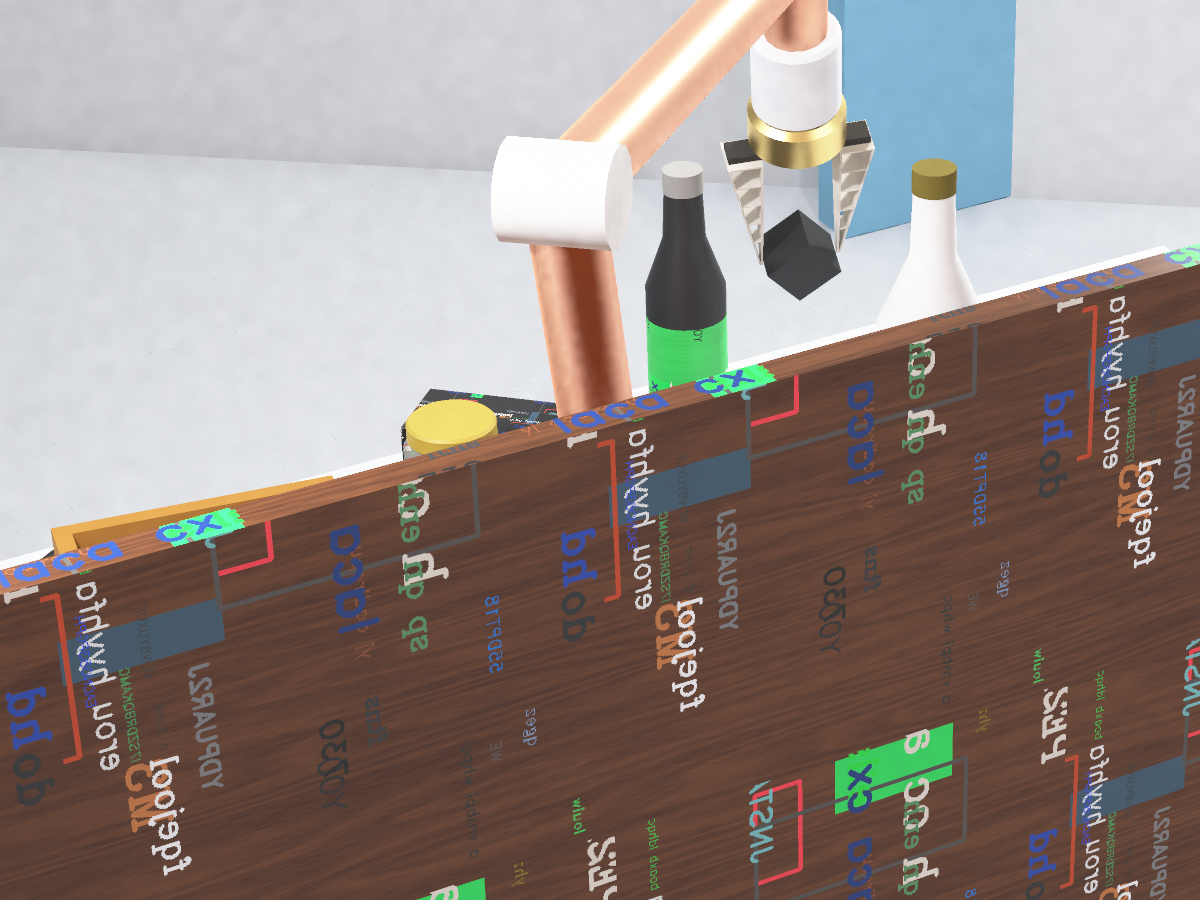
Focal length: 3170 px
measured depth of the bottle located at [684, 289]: 2.3 m
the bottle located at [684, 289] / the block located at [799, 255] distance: 0.1 m
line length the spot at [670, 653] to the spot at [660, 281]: 0.8 m
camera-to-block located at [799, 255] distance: 2.3 m
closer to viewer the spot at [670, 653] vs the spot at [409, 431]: the spot at [670, 653]
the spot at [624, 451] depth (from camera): 1.5 m
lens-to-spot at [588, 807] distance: 1.6 m
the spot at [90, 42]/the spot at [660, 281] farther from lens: the spot at [90, 42]
